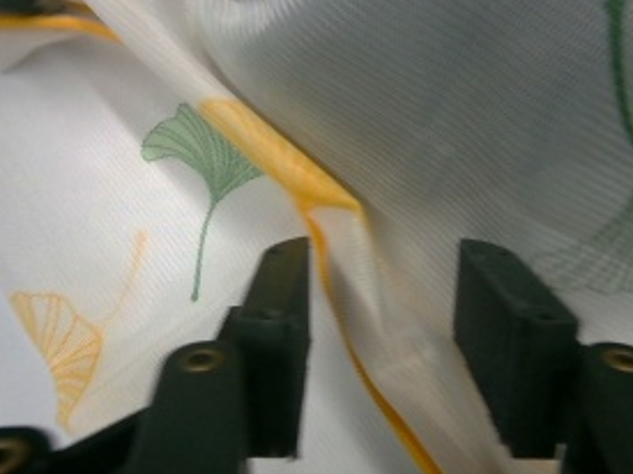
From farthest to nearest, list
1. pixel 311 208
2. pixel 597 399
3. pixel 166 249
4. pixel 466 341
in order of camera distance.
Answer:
pixel 166 249 → pixel 311 208 → pixel 466 341 → pixel 597 399

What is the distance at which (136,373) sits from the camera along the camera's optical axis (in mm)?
139

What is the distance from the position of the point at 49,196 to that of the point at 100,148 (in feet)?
0.069

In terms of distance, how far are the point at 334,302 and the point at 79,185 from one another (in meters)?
0.094

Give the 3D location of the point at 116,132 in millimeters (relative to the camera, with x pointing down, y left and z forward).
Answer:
(-32, 60, 156)

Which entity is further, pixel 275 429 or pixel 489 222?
pixel 489 222

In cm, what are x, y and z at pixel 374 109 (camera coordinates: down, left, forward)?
(-2.5, -1.2, 10.0)

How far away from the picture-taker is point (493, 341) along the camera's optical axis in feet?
0.253

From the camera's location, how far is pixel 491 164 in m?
0.098

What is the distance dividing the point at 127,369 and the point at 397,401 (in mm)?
75

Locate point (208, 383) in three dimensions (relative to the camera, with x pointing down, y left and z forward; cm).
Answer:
(1.8, 1.3, 6.1)

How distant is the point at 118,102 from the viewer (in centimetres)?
15.8

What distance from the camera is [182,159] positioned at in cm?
15.0

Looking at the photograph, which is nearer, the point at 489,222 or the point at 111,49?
the point at 489,222

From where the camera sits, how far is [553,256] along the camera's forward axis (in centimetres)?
10.0

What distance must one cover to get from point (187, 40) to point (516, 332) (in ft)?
0.319

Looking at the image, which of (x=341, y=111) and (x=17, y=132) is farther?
(x=17, y=132)

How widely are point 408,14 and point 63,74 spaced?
12.1cm

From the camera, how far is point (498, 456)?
99 mm

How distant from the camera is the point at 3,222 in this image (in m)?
0.157

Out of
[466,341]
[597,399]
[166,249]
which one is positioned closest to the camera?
[597,399]

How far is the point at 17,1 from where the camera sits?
0.513ft

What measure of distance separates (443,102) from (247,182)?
0.216 feet
